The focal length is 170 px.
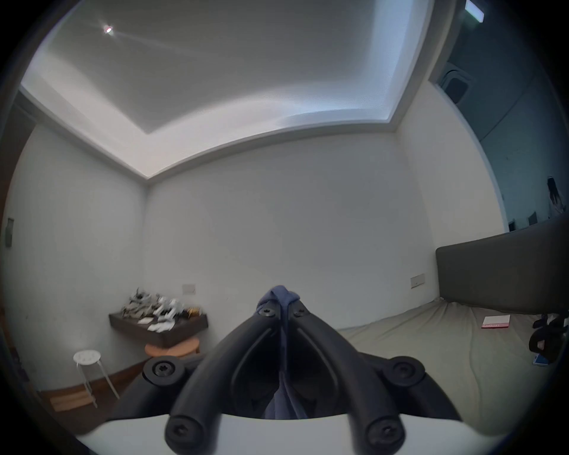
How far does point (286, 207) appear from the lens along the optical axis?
1.484 m

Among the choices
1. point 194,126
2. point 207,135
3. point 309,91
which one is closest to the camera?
point 309,91

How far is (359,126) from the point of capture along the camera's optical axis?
1.439m

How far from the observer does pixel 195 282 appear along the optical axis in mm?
1460

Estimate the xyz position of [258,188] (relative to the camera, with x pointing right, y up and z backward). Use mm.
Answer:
(-246, 380, -1558)

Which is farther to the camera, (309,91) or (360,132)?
(360,132)

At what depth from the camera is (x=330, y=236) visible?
4.541 feet

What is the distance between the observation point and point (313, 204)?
145.6 cm

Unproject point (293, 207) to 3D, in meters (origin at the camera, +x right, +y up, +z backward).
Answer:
(0.079, 0.180, -1.474)

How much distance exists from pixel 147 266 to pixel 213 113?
1.902 m

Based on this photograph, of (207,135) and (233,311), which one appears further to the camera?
(207,135)

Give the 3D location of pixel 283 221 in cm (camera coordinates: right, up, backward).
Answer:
(-1.2, 5.7, -146.2)

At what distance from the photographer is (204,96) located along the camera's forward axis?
3.759 ft

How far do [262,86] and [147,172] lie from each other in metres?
1.779

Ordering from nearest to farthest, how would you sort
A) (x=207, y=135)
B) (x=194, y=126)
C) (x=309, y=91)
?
(x=309, y=91) → (x=194, y=126) → (x=207, y=135)

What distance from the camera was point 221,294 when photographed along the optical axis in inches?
55.27

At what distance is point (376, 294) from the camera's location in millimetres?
1229

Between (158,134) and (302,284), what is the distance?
221.1 centimetres

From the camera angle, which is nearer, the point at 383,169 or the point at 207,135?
the point at 383,169

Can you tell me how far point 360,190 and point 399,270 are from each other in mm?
810

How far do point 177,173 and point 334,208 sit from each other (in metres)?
1.866

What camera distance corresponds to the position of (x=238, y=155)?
1.669 meters

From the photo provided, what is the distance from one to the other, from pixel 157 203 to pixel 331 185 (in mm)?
2046
